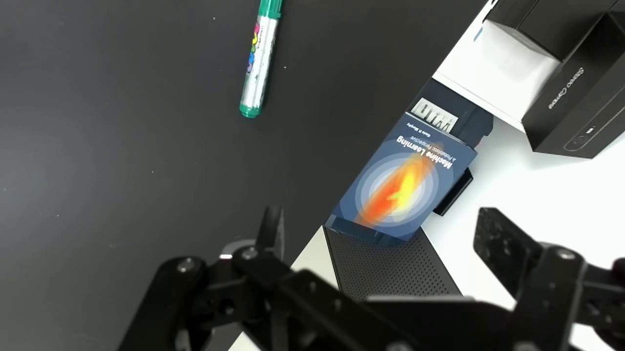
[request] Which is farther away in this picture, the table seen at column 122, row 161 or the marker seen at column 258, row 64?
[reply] the table
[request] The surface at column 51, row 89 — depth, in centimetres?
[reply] 30.3 cm
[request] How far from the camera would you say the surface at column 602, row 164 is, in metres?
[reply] 0.577 m
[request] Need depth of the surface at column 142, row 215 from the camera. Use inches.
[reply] 15.1 in
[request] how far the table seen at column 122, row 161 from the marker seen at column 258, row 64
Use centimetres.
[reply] 16.7 cm
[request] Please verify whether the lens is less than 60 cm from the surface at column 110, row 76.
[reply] yes
